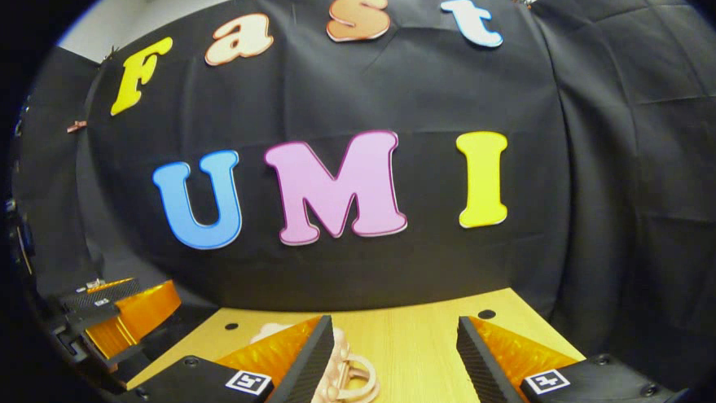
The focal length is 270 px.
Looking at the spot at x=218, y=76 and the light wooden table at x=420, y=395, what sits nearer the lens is the light wooden table at x=420, y=395.
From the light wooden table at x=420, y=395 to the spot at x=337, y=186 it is 0.601 meters.
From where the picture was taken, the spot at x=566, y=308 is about 0.669 meters away.
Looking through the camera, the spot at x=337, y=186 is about 0.670 meters away.
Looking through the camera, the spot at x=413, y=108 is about 0.661 meters away.
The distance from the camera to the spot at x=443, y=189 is 0.685 meters.
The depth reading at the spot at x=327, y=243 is 0.705 meters.
